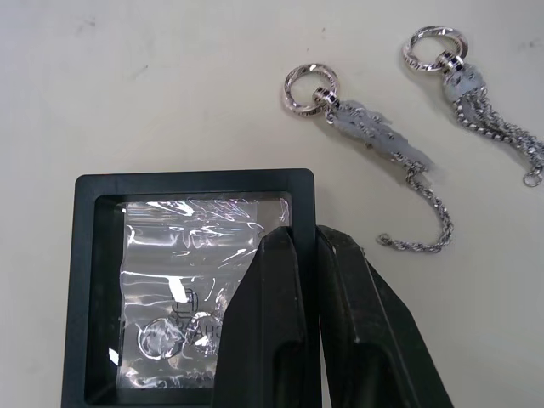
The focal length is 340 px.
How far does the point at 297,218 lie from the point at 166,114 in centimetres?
7.4

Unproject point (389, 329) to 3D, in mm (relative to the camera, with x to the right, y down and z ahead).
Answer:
(21, 23, 60)

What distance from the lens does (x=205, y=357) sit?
0.09m

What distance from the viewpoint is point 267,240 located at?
0.09 meters

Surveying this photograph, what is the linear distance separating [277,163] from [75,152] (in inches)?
3.26

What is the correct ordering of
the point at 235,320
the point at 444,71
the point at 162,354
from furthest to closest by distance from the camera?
1. the point at 444,71
2. the point at 162,354
3. the point at 235,320

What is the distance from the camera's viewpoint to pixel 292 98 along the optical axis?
0.414 ft

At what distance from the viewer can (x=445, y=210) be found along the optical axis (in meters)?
0.11

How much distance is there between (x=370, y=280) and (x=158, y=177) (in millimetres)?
63

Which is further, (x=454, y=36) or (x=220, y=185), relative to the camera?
(x=454, y=36)

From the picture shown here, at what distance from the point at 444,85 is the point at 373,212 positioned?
50mm

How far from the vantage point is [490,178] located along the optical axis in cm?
11.3

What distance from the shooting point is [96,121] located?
136mm

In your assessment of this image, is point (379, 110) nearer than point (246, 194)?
No

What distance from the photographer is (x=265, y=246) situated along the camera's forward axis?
8.3 cm

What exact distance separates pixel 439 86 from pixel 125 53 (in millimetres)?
125

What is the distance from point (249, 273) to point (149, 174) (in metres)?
0.04

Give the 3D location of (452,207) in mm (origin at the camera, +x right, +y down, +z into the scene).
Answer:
(61, 2, 113)

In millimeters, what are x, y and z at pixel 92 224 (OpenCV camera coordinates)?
(-50, 6, 93)

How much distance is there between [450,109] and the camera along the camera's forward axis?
0.12 metres

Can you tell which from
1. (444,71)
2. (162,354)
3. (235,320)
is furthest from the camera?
(444,71)

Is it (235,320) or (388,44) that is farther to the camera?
(388,44)

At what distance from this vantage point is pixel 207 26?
0.449 ft
